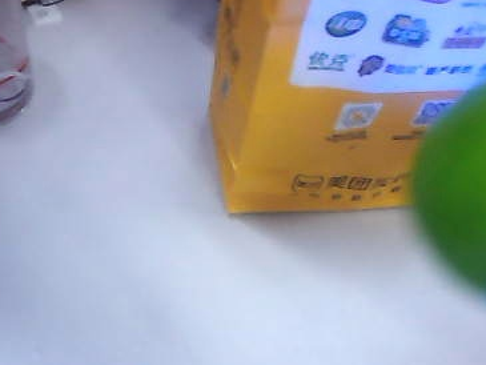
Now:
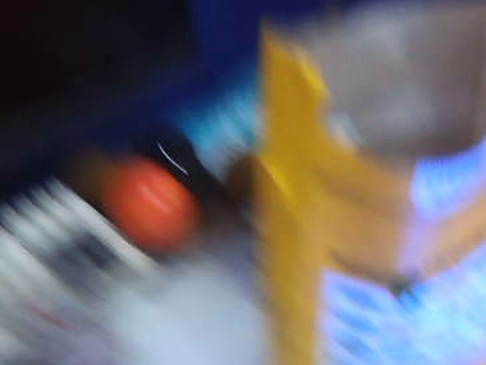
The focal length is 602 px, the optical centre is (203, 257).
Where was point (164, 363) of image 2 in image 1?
[81, 94]
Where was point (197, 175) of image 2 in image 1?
out of view
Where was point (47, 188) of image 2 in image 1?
out of view
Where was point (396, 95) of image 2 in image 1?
out of view
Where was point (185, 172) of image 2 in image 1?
out of view
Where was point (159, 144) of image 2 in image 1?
out of view
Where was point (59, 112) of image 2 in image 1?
out of view
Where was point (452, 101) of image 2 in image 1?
out of view
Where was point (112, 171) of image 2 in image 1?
out of view
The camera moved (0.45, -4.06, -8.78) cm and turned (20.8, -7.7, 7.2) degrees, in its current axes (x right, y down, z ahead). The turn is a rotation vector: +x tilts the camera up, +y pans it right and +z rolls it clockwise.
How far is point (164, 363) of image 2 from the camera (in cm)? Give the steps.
Match in image 1: (81, 94)
Lens distortion: small
Corrected for the turn = (81, 94) rotated by (-20.8, 7.7, -7.2) degrees = (161, 328)
Disparity in y = 328 - 363 = -35 px
Pixels from centre = 328 - 257 = 71 px
Depth = (focal length × move down - pixels from centre × move ahead) / disparity = (602 × (-4.06) - 71 × (-8.78)) / (-35) = (-2444.12 - (-623.38)) / (-35) = -1820.74 / (-35) = 52.0 cm
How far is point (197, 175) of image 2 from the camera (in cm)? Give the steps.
Match in image 1: out of view, so can't triangulate
Estimated depth ≈ 62.8 cm
